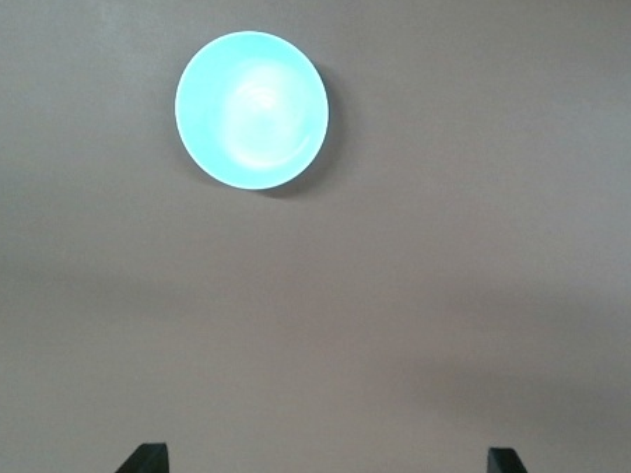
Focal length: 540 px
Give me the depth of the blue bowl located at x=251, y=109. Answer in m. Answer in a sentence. The distance between the lens and the blue bowl located at x=251, y=109 is 0.469 meters.
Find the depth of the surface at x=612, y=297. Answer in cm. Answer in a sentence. In this image, the depth of the surface at x=612, y=297 is roughly 46.5 centimeters.
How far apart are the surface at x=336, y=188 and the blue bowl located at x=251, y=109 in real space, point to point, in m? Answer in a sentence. In the real scene, the surface at x=336, y=188 and the blue bowl located at x=251, y=109 are separated by 0.097 meters, point to point.
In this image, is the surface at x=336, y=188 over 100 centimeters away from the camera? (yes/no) no
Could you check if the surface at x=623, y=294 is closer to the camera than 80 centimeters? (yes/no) yes
